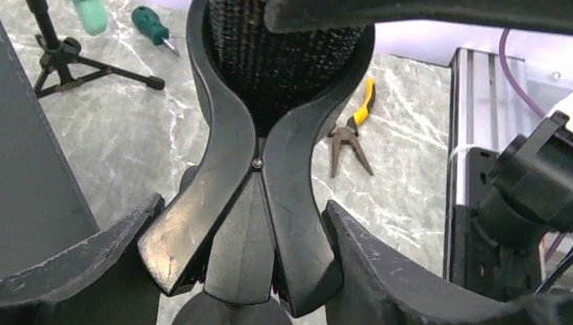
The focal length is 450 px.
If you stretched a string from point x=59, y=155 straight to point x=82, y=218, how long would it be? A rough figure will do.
5 cm.
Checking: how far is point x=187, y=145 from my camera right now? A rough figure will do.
51 cm.
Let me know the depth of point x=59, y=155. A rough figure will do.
28 cm.
